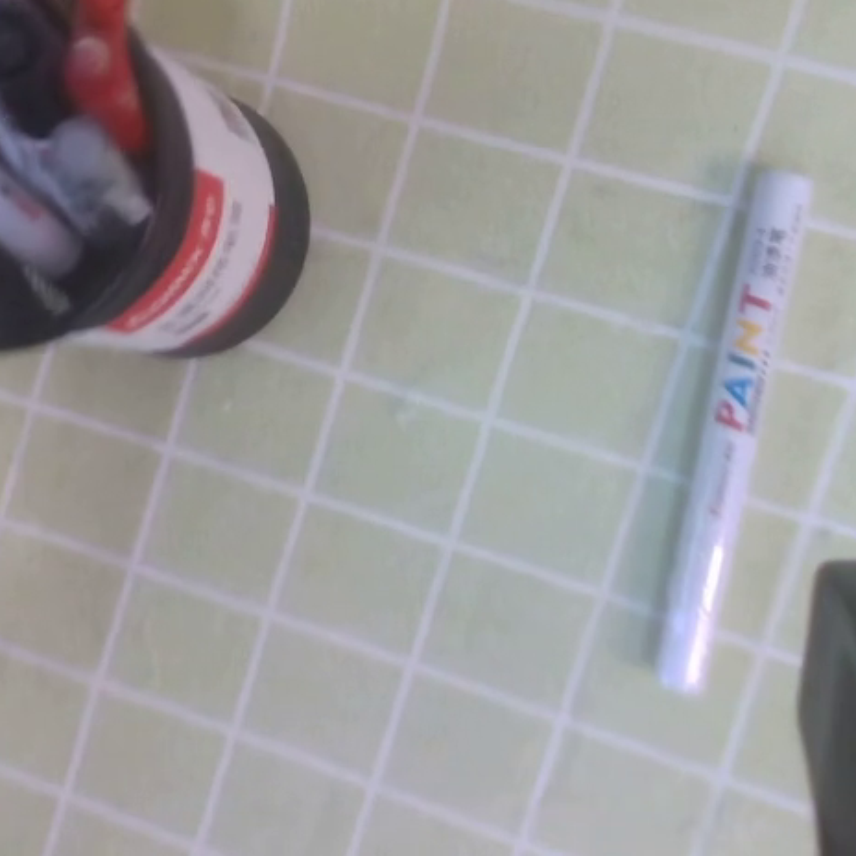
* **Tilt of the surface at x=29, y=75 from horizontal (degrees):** 53
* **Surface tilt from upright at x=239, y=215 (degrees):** 0
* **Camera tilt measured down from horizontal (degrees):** 76
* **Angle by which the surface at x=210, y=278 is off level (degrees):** 89
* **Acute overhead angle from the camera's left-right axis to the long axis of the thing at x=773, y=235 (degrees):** 79
